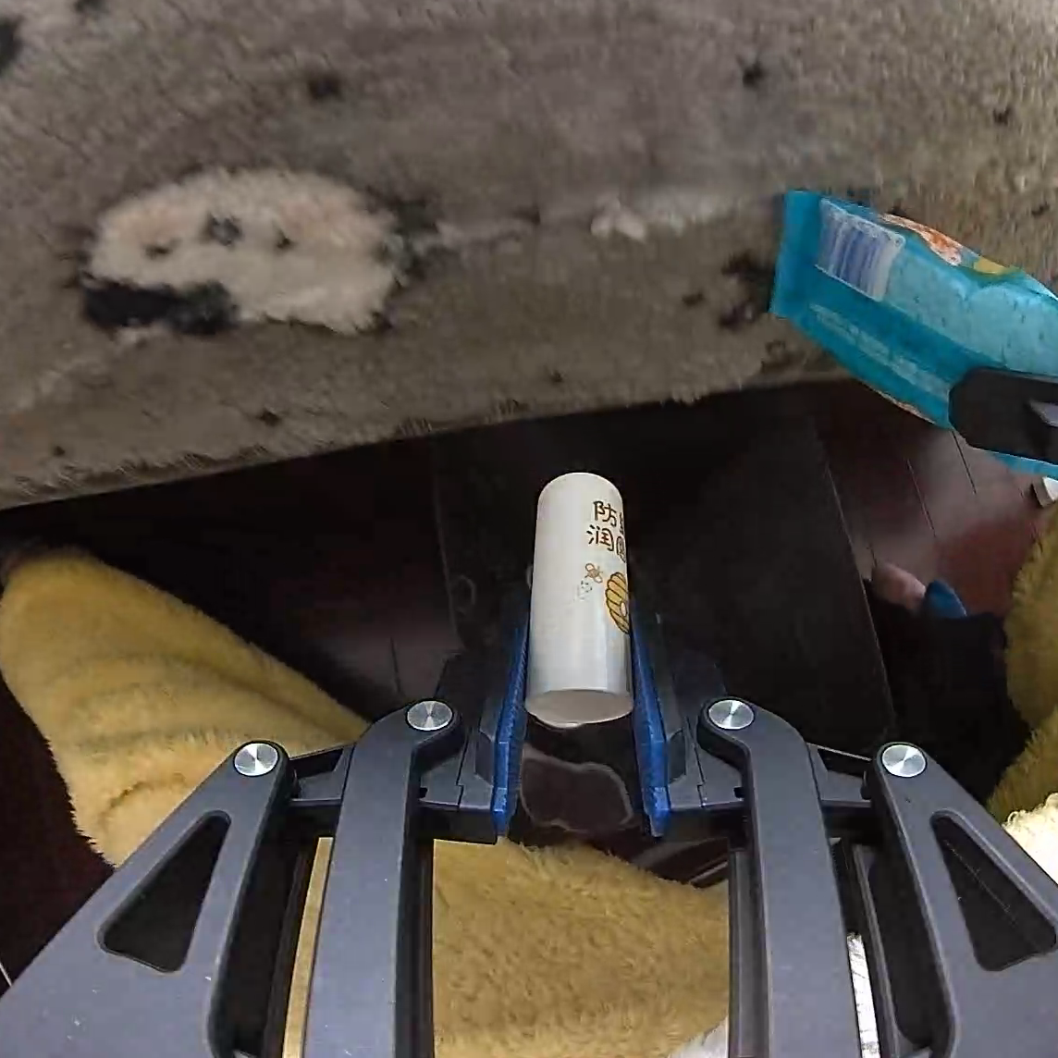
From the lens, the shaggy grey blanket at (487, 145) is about 11.3 centimeters away.
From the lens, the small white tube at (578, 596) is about 10.4 centimeters away.
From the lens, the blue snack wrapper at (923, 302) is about 10.8 centimeters away.
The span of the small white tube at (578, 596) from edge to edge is 1.9 centimeters.
